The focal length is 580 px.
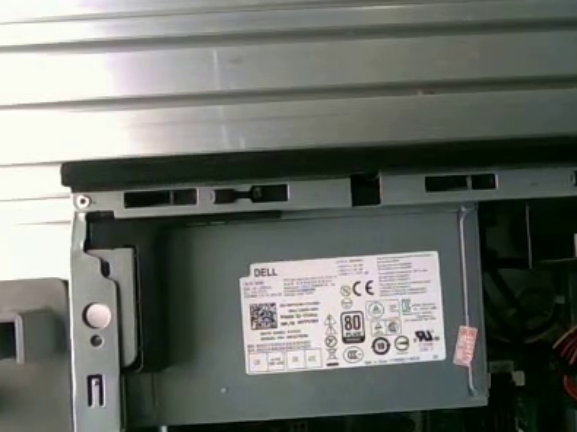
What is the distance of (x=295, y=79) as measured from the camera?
15.38 inches

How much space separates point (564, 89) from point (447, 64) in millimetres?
81

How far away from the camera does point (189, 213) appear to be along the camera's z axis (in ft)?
0.711

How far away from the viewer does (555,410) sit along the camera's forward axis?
1.129ft

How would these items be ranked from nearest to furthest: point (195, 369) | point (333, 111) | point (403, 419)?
point (195, 369) < point (403, 419) < point (333, 111)

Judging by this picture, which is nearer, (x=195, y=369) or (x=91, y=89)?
(x=195, y=369)

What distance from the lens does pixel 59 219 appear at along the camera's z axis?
0.388 metres

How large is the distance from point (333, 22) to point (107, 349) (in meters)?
0.274

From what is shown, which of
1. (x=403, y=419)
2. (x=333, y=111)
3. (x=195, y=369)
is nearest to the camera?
(x=195, y=369)

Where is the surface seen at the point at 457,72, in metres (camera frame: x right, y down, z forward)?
(0.114, -0.097, 0.388)

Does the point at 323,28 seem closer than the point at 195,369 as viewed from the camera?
No

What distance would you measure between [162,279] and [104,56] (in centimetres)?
23.0

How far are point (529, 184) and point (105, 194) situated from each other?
0.519 ft

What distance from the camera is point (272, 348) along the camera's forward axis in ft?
0.725

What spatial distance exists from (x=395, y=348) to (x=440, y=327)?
0.019 m

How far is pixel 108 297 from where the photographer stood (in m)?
0.210

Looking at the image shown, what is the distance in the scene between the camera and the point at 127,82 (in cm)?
39.4

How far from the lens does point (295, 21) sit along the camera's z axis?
1.292ft

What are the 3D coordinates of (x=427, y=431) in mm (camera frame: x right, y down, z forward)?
(86, 134, 349)

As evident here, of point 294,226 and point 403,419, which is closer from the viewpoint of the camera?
point 294,226

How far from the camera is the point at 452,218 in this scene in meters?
0.223

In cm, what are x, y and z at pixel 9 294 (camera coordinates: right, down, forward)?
(-18.1, 5.1, 38.0)

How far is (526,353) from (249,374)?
0.207 metres
